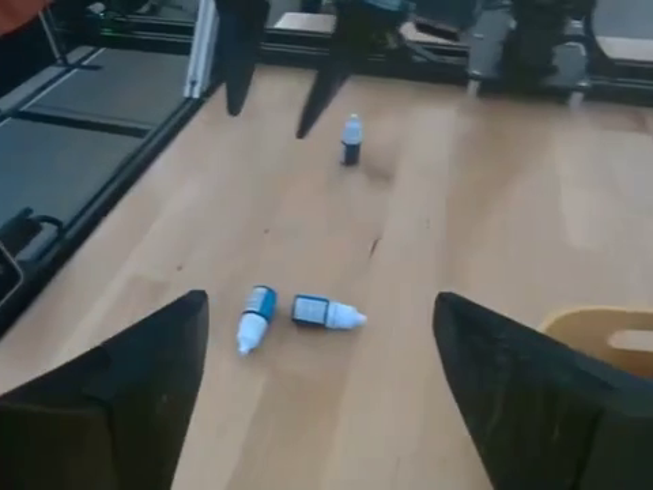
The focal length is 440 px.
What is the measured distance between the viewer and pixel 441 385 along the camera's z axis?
26.7cm

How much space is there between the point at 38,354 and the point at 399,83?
0.46 meters

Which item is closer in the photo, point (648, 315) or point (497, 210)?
point (648, 315)

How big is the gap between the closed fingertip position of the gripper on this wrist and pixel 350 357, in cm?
17.6

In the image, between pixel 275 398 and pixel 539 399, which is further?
pixel 275 398

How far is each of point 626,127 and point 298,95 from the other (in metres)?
0.34

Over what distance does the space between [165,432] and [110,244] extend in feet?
0.99

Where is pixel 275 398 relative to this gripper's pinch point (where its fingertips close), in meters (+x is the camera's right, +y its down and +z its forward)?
(-0.030, 0.071, 0.146)

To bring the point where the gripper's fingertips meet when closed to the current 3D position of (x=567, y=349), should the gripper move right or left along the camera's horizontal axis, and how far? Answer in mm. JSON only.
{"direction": "right", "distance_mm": 41}

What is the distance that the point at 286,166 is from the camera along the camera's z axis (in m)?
0.41

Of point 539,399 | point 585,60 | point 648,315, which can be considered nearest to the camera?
point 539,399

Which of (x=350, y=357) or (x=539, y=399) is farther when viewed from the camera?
(x=350, y=357)

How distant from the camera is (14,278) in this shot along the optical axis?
28.2 centimetres

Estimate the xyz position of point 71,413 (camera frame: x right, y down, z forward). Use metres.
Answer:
(-0.031, 0.021, 0.051)

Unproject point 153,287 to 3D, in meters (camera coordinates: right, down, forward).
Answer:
(-0.127, 0.031, 0.309)

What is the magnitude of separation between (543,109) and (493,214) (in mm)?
193

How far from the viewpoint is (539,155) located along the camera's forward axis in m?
0.43

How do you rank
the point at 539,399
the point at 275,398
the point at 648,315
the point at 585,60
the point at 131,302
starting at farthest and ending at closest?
the point at 585,60 → the point at 131,302 → the point at 275,398 → the point at 648,315 → the point at 539,399

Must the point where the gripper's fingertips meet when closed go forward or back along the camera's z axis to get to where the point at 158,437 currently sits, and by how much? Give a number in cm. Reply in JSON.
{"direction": "back", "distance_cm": 3.7}

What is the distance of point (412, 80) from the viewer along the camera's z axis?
21.01 inches

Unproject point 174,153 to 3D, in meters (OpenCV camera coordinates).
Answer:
(-0.153, -0.092, 0.427)

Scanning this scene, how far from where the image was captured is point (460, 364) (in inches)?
3.90

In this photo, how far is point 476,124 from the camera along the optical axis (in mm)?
469

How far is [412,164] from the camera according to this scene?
420 millimetres

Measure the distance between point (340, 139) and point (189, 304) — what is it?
14.82 inches

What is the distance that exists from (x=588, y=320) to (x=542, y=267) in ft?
0.41

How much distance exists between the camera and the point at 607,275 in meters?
0.33
